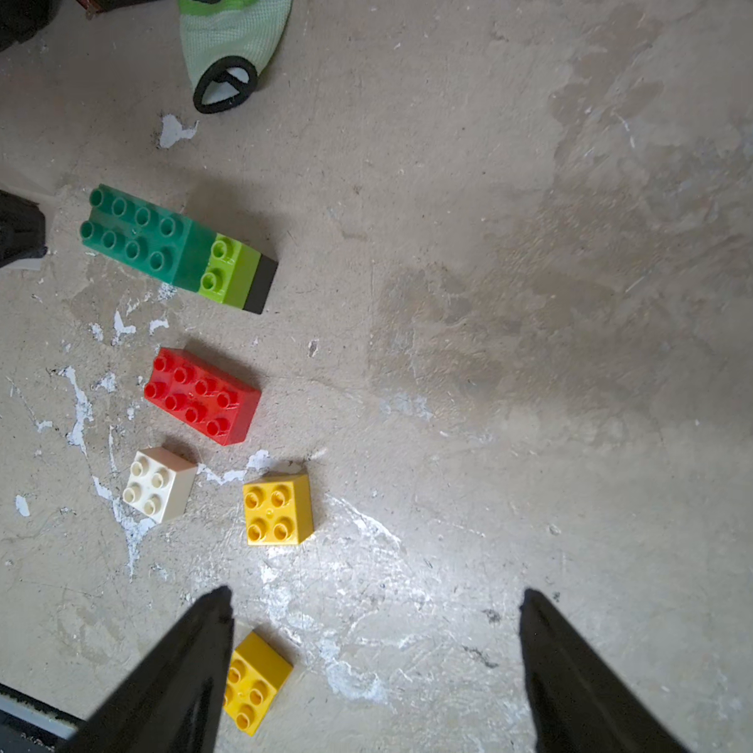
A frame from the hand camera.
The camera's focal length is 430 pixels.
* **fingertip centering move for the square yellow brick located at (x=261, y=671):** Left: 0.059 m; down: 0.152 m.
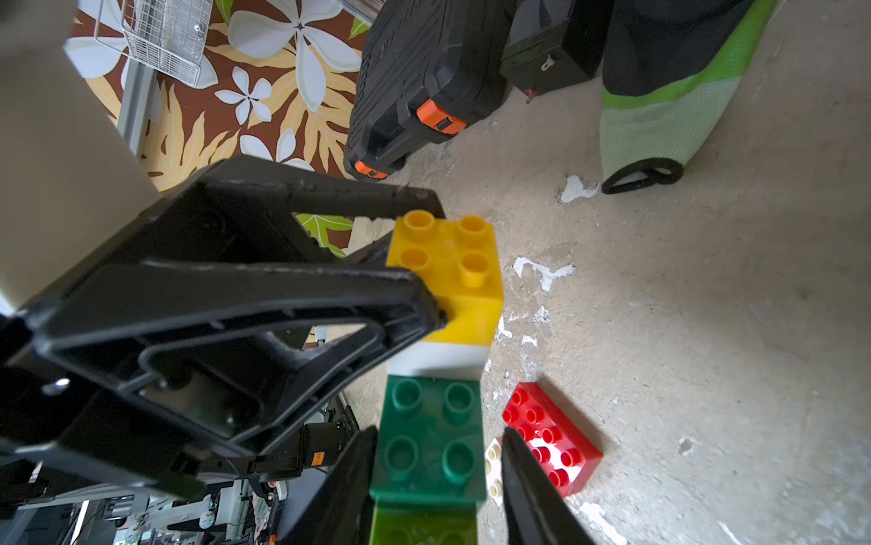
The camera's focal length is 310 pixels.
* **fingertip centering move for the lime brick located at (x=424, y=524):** Left: 0.003 m; down: 0.003 m.
